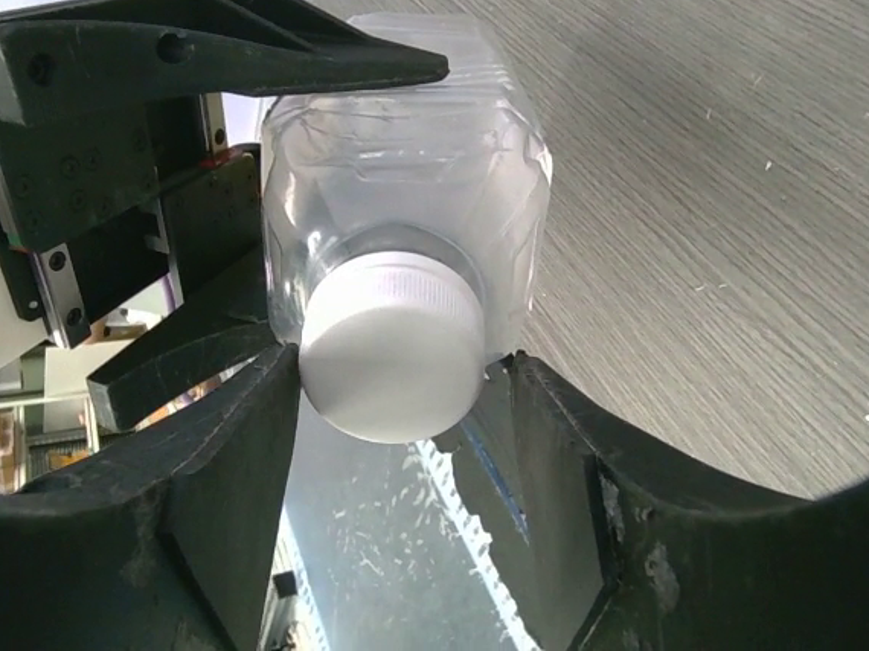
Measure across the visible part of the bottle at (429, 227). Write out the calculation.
Physical size ≈ 7.5 cm
Edge pixels: (264, 227), (541, 227)
Size in pixels = 541 − 264 = 277 px
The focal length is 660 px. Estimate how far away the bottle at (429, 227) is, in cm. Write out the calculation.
Depth = focal length × physical size ÷ size in pixels = 660 × 7.5 ÷ 277 = 17.9 cm
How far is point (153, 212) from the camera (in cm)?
22.2
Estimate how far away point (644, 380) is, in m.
0.30
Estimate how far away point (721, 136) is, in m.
0.26
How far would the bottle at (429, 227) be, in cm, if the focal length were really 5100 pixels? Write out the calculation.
Depth = focal length × physical size ÷ size in pixels = 5100 × 7.5 ÷ 277 = 138.1 cm
